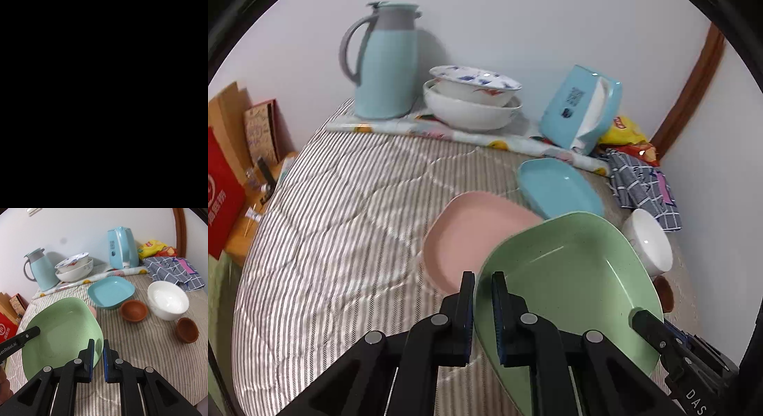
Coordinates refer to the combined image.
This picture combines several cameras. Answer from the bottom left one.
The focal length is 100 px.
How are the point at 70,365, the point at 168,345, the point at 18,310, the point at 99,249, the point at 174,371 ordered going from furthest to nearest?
the point at 18,310 > the point at 99,249 > the point at 168,345 > the point at 174,371 > the point at 70,365

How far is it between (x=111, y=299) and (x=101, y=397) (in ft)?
0.915

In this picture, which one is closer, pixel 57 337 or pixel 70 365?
pixel 70 365

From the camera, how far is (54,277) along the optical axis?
465 millimetres

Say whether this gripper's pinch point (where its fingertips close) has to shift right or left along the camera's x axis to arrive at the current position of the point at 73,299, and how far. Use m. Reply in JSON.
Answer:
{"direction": "left", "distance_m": 0.048}

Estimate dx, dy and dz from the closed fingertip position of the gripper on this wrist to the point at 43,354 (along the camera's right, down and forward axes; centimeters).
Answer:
(-10.6, 3.6, 1.9)

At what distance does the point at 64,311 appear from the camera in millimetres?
180

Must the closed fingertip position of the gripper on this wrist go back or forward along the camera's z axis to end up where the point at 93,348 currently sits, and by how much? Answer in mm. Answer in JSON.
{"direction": "back", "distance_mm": 30}

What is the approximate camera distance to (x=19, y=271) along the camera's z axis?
47.1 cm

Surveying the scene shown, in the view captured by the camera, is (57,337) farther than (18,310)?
No

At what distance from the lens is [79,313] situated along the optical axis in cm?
17.2

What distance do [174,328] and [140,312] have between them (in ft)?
0.352

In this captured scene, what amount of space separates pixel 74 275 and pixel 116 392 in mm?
423

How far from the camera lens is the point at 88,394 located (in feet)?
0.509

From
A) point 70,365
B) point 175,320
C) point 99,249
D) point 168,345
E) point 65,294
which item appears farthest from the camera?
point 99,249

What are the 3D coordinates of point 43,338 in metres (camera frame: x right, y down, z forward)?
(-0.120, 0.052, 0.164)

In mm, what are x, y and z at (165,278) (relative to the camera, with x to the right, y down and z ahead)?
(210, -116, 278)

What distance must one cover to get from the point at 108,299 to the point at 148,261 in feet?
0.765

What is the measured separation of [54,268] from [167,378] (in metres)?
0.650

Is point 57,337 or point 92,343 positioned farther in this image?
point 57,337

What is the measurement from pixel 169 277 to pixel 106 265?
1.159ft

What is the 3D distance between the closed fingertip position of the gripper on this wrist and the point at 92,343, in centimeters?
2.7

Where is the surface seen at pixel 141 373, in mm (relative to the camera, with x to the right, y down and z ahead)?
(30, 48, 63)

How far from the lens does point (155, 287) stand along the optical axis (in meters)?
0.251

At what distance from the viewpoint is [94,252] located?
0.484 meters

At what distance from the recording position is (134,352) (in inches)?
7.88

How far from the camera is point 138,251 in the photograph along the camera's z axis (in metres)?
0.414
